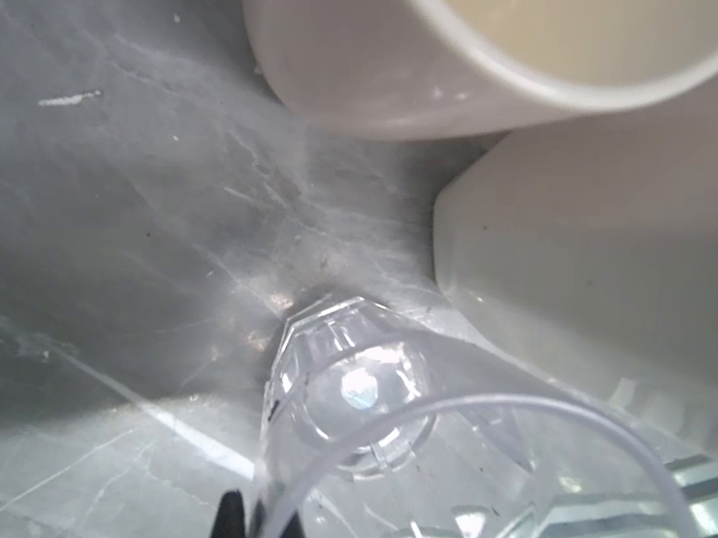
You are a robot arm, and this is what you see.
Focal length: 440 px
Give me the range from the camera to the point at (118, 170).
12.9 cm
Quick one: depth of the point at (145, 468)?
14.7 cm
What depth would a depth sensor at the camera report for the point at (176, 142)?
13.5 cm
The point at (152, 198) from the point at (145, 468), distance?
9.2 cm
